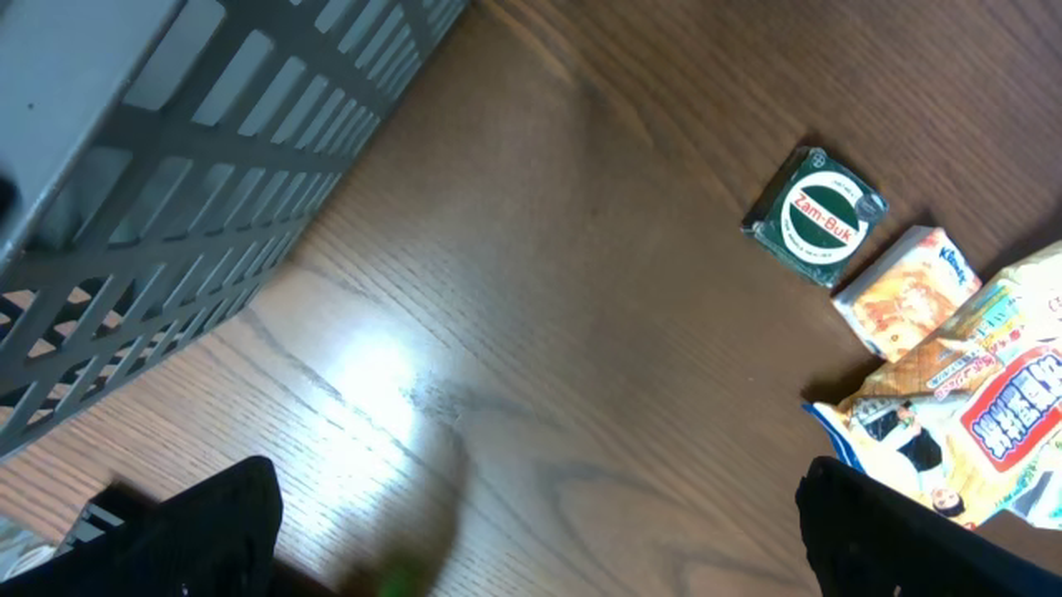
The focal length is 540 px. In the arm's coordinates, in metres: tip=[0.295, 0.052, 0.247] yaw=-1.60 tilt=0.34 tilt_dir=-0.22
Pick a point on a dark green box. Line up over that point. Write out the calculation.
Dark green box: pixel (817, 213)
Spot straight below the gripper: (506, 303)
Gap right in the picture ≈ 0.188 m
Gap up in the picture ≈ 0.060 m
Picture right, in the arm's axes = (cos(yaw), sin(yaw)) = (cos(-1.60), sin(-1.60)) = (-0.029, -1.000)
Picture up, in the arm's axes = (-sin(yaw), cos(yaw)) = (1.000, -0.029)
Move = gap right × picture right + gap up × picture up = 0.188 × (-0.029, -1.000) + 0.060 × (1.000, -0.029) = (0.055, -0.190) m
New position = tip + move = (0.295, 0.052) + (0.055, -0.190) = (0.350, -0.138) m
Distance to move = √(0.055² + (-0.190)²) = 0.198 m
Lined up before moving (within 0.02 m)? 0.198 ≥ 0.02, so no
